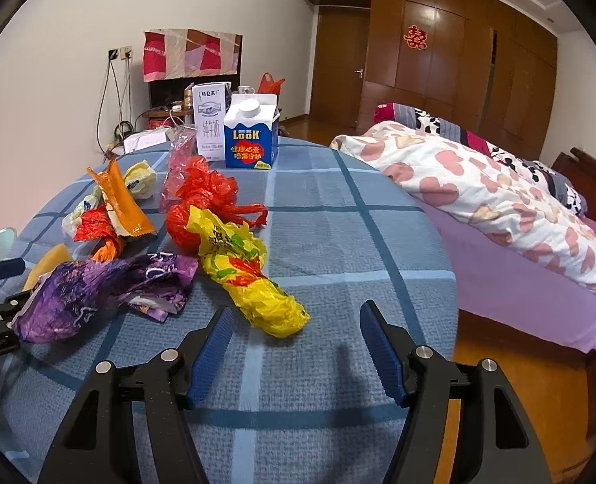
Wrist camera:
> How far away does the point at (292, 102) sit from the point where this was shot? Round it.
Around 3.2 m
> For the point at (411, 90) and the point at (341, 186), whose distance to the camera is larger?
The point at (411, 90)
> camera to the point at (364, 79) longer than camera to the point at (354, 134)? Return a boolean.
False
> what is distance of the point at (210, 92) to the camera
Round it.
Around 0.3 m
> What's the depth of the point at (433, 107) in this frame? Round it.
Around 2.3 m
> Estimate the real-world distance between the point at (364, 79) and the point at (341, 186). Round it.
Around 3.2 m
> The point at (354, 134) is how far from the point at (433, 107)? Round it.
Around 1.2 m
